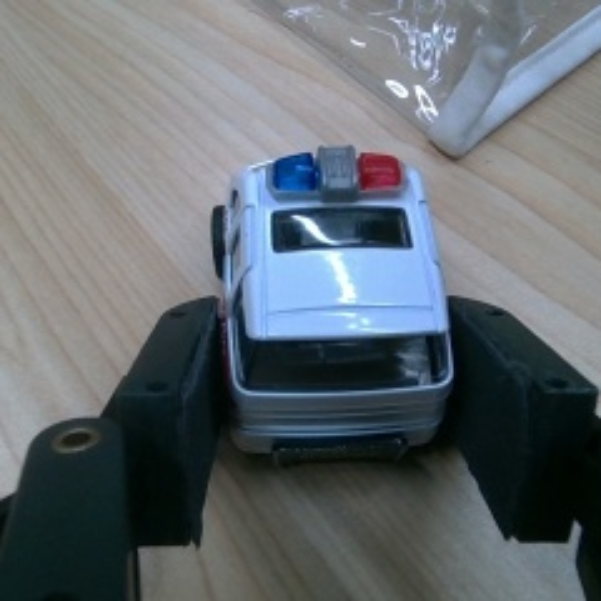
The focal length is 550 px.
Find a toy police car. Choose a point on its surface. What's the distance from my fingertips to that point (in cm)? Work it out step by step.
Where the fingertips would meet: at (330, 332), depth ≈ 11.2 cm
Toy police car: at (321, 241), depth ≈ 8.5 cm
Forward = object depth − fingertip depth = 8.5 − 11.2 = -2.7 cm
Right of the fingertips ≈ -0.3 cm
Down from the fingertips ≈ -1.6 cm
Straight-line distance = √(forward² + right² + down²) = √((-2.7)² + (-0.3)² + (-1.6)²) = 3.2 cm
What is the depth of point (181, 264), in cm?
12.6
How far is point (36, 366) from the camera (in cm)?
11.3
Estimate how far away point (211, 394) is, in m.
0.08
